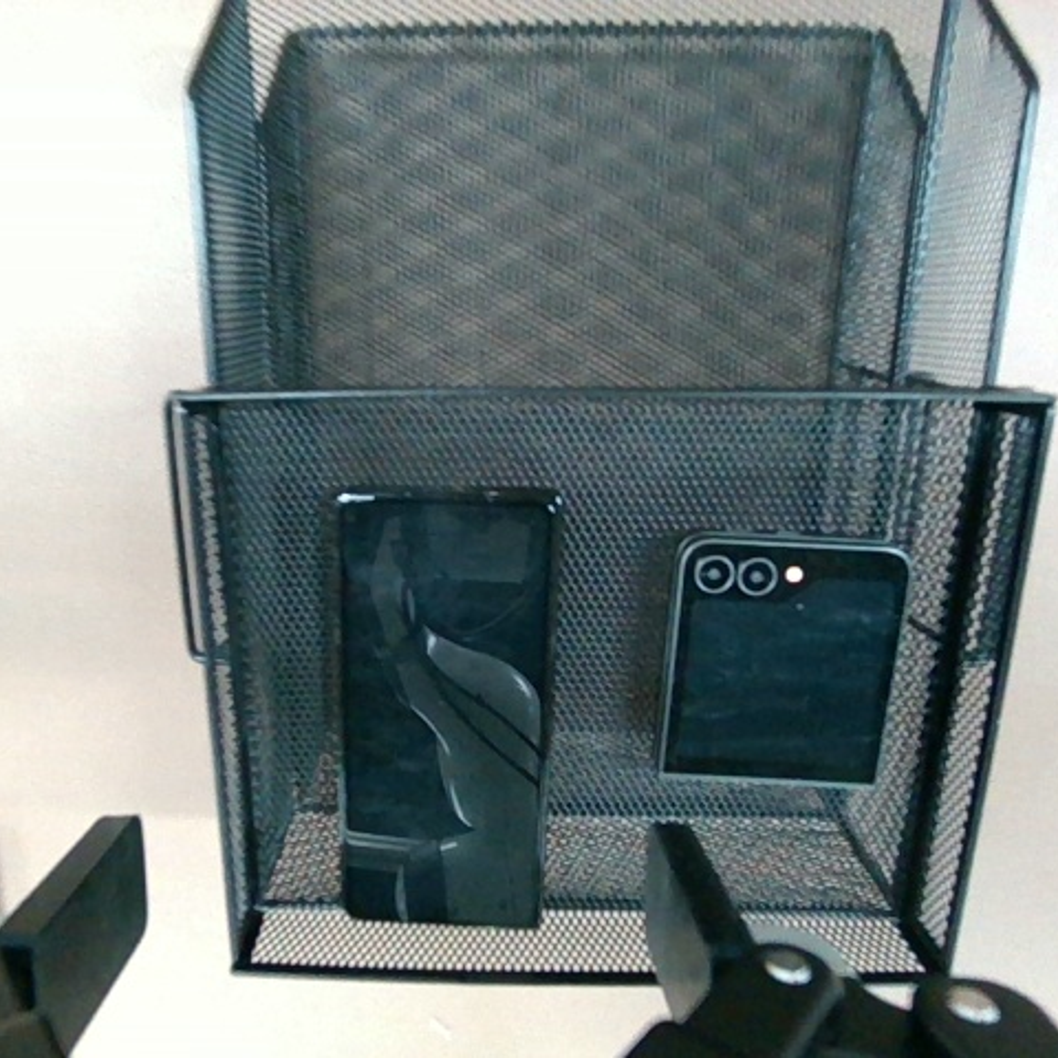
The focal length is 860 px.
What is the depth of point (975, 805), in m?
0.27
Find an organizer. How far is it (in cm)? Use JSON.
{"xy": [926, 472], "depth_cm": 29.7}
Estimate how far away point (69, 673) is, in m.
0.43
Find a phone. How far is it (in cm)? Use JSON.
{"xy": [785, 622], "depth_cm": 26.9}
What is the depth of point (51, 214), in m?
0.38
